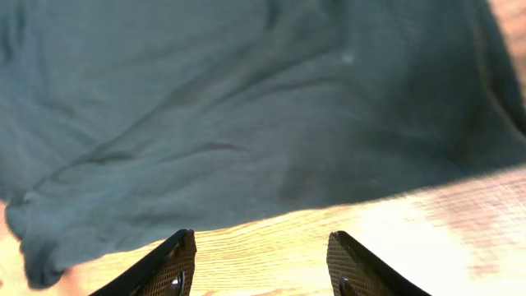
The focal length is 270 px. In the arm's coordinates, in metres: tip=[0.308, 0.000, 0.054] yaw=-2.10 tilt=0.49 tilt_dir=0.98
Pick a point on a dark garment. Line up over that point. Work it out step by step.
Dark garment: at (205, 114)
Where the gripper would land: (316, 170)
Error right in the image ≈ -0.076 m
Error up in the image ≈ 0.021 m
Image right, in the arm's axes = (cos(yaw), sin(yaw)) = (cos(-2.10), sin(-2.10)) = (-0.505, -0.863)
Image up, in the arm's axes = (-sin(yaw), cos(yaw)) = (0.863, -0.505)
Move = error right × image right + error up × image up = -0.076 × (-0.505, -0.863) + 0.021 × (0.863, -0.505) = (0.057, 0.055) m
New position = tip + move = (0.308, 0.000) + (0.057, 0.055) = (0.365, 0.055) m
Distance to move = √(0.057² + 0.055²) = 0.079 m
Lined up to begin with (within 0.02 m)? 0.079 ≥ 0.02, so no
